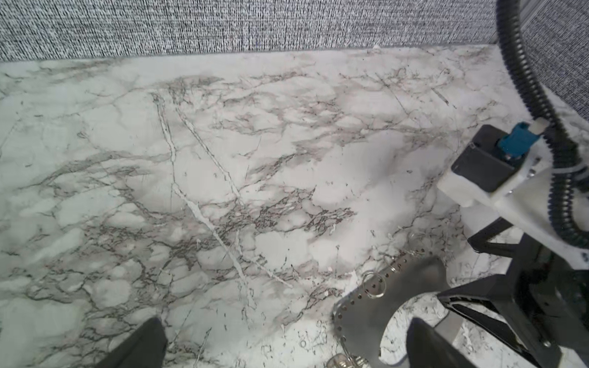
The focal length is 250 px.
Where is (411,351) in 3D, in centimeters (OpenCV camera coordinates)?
(4.1, 5.5, 8.7)

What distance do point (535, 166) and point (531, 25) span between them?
2.315 ft

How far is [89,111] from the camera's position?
12.12 inches

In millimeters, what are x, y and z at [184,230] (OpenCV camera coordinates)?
(-115, 46, 250)

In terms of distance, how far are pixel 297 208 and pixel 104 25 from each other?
0.397 m

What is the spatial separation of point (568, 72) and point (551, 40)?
8.1 centimetres

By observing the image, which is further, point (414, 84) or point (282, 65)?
point (414, 84)

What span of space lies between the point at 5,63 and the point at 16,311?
1.082 feet

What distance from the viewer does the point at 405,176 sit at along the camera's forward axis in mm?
347

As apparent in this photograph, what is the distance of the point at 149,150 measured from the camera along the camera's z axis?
29.4 centimetres

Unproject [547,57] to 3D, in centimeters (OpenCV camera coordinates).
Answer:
(58.1, -27.2, 60.6)

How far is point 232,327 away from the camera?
8.35 inches

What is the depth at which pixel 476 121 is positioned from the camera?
1.469 ft

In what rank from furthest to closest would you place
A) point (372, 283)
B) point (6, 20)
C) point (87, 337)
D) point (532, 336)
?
point (6, 20) → point (372, 283) → point (87, 337) → point (532, 336)

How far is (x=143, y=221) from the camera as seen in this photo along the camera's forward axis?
247 millimetres

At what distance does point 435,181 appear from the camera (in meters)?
0.353

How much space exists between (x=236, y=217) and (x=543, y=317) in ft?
0.825

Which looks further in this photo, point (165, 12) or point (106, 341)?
point (165, 12)

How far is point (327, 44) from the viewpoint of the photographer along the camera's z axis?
1.704 ft

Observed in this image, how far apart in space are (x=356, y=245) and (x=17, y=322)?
1.014ft

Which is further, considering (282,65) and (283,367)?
(282,65)

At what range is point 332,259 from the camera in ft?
0.864

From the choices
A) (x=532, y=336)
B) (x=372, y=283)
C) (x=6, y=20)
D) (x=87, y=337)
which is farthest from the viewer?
(x=6, y=20)
